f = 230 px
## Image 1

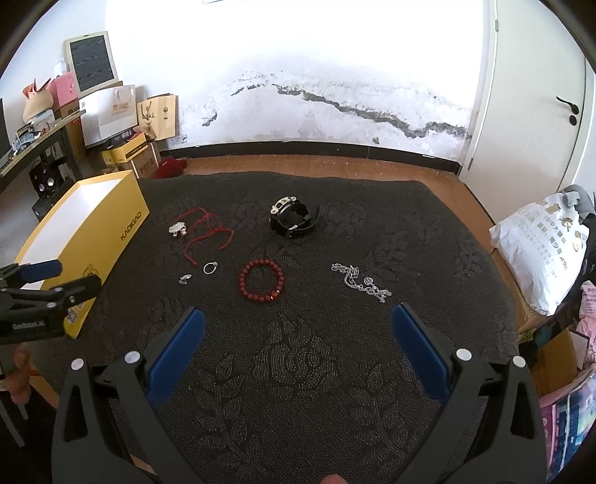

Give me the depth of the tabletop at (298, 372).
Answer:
The estimated depth of the tabletop at (298, 372) from the camera is 21.5 cm.
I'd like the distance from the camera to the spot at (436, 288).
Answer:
The z-distance from the camera to the spot at (436, 288) is 28.6 cm.
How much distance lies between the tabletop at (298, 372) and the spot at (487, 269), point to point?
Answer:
Straight-line distance, the tabletop at (298, 372) to the spot at (487, 269): 36.3 cm.
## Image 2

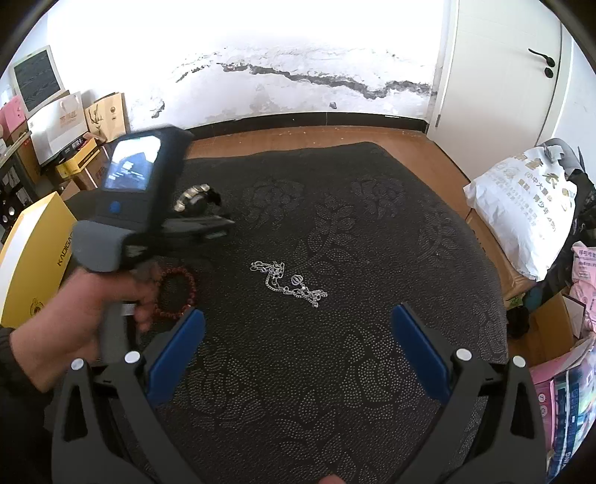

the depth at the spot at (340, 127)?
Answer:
The spot at (340, 127) appears at a camera distance of 144.4 cm.
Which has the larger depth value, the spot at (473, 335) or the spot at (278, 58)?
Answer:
Of the spot at (473, 335) and the spot at (278, 58), the more distant from the viewpoint is the spot at (278, 58).
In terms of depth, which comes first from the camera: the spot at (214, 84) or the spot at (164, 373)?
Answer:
Looking at the spot at (214, 84) and the spot at (164, 373), what sits nearer the lens is the spot at (164, 373).
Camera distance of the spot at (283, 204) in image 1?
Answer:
As far as I can tell, the spot at (283, 204) in image 1 is 34.7 cm from the camera.
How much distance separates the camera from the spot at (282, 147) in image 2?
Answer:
Looking through the camera, the spot at (282, 147) in image 2 is about 126.7 cm away.
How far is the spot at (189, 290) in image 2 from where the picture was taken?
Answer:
The spot at (189, 290) in image 2 lies at roughly 23.7 cm from the camera.
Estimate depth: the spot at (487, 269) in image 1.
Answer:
Relative to the camera, the spot at (487, 269) in image 1 sits at a depth of 30.4 cm.
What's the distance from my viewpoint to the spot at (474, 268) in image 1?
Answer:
The camera depth at the spot at (474, 268) in image 1 is 30.7 cm.
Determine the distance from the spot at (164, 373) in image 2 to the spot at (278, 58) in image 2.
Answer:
A string stretched from the spot at (164, 373) in image 2 to the spot at (278, 58) in image 2 would measure 153.8 cm.
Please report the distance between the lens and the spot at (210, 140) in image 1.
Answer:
The depth of the spot at (210, 140) in image 1 is 153.0 cm.
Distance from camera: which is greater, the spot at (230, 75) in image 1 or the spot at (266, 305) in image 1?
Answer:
Of the pair the spot at (230, 75) in image 1 and the spot at (266, 305) in image 1, the one farther out is the spot at (230, 75) in image 1.
